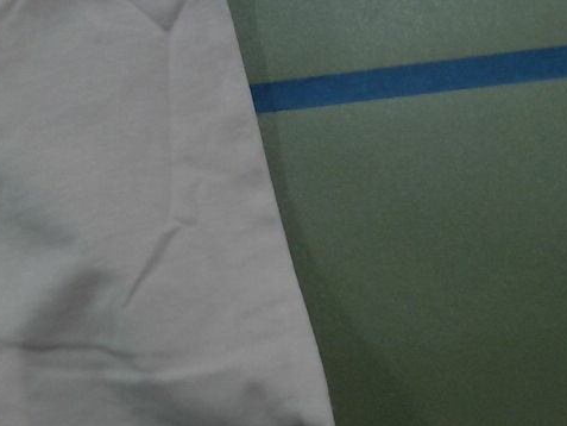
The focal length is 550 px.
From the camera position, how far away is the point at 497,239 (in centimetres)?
16.4

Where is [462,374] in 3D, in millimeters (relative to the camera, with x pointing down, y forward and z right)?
(46, 161, 52)

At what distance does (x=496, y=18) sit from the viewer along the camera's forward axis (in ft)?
0.559

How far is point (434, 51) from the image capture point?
0.171 m

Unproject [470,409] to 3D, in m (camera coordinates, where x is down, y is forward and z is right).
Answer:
(0.056, 0.160, 0.053)

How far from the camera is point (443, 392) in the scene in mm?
161

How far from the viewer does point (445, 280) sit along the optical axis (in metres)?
0.164

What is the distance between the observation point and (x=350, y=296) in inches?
6.51

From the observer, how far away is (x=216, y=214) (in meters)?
0.170

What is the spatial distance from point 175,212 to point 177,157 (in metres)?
0.017

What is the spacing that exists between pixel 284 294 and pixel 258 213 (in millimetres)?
26

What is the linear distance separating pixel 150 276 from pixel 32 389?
51mm

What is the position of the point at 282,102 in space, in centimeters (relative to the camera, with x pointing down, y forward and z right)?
(-3.5, 17.3, 0.0)

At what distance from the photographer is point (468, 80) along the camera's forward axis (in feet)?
0.554

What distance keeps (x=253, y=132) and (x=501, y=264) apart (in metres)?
0.083

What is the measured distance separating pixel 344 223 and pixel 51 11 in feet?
0.387

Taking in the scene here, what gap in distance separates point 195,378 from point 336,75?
0.102m

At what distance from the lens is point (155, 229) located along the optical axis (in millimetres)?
169
